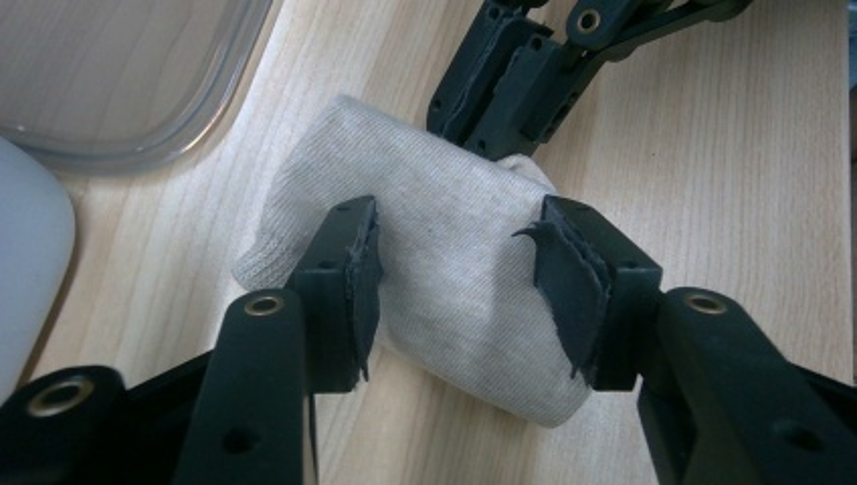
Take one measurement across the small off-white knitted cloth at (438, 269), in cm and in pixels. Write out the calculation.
Actual size ≈ 5.3 cm
Edge pixels: (399, 353), (489, 163)
Apparent size = sqrt((489 - 399)^2 + (353 - 163)^2) = 210 px
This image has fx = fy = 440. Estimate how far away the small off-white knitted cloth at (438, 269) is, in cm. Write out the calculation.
Distance from the camera = focal length * actual size / apparent size = 440 * 5.3 / 210 = 11.1 cm
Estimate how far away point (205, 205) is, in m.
0.136
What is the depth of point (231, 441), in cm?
5.0
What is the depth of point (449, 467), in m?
0.116
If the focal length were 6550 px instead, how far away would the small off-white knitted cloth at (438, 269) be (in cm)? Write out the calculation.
Distance from the camera = focal length * actual size / apparent size = 6550 * 5.3 / 210 = 165.3 cm
